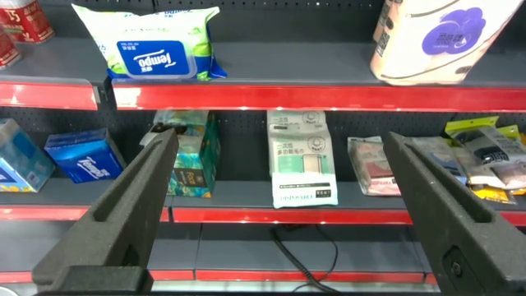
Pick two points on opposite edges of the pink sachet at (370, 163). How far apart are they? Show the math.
True size ≈ 18.9 cm
Edges: (361, 138), (381, 195)
Apparent size = √((381 − 361)² + (195 − 138)²) = 60 px
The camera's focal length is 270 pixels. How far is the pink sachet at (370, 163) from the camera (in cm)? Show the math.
Depth = focal length × true size / apparent size = 270 × 18.9 / 60 = 85.0 cm
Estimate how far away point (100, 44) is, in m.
0.372
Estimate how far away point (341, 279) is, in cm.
103.1
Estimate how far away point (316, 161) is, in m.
0.733
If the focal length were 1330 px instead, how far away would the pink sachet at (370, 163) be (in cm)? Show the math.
Depth = focal length × true size / apparent size = 1330 × 18.9 / 60 = 418.9 cm
